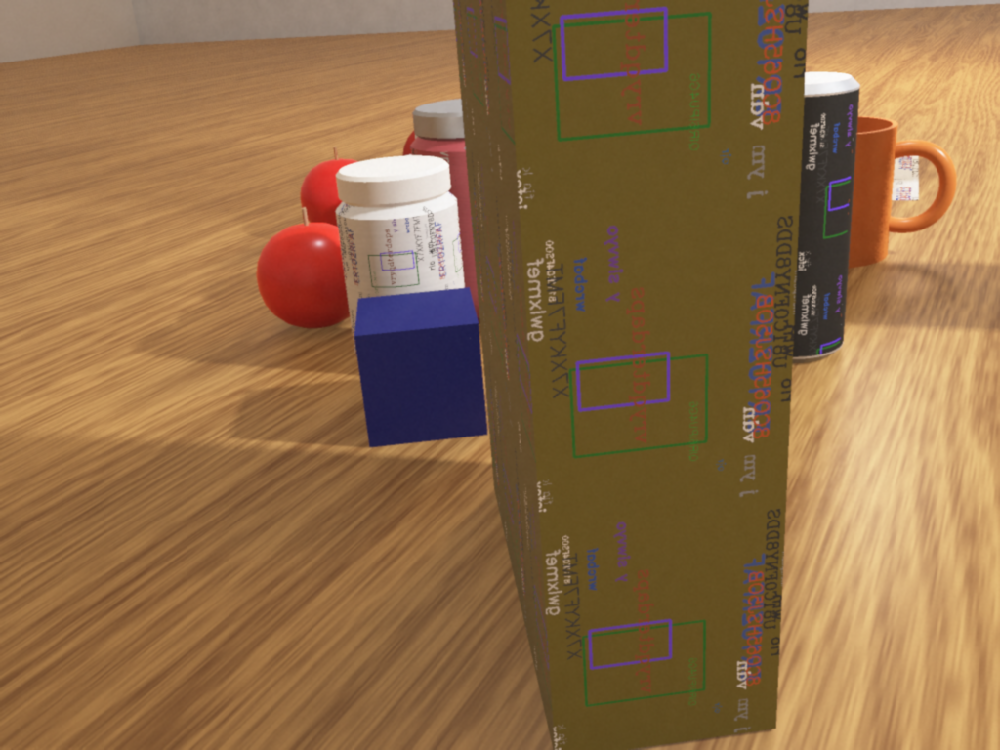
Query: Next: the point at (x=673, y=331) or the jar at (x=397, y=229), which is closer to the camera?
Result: The point at (x=673, y=331).
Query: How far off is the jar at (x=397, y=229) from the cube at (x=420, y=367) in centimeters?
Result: 8.8 centimetres.
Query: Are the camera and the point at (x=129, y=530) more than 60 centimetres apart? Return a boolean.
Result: False
